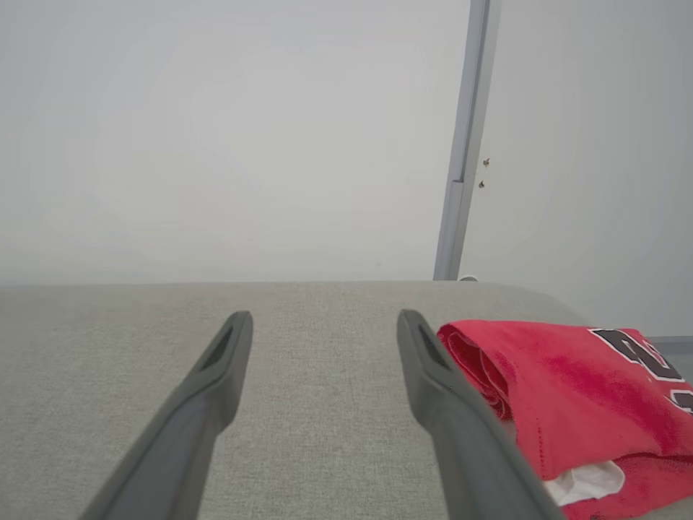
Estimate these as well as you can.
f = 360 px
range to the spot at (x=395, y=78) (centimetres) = 53
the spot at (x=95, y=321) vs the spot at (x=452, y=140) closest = spot at (x=95, y=321)
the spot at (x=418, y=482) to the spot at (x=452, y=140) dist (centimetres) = 50
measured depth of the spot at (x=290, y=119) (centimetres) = 54
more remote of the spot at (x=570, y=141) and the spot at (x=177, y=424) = spot at (x=570, y=141)
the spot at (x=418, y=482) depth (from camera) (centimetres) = 22
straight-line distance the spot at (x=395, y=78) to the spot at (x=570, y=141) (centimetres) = 37
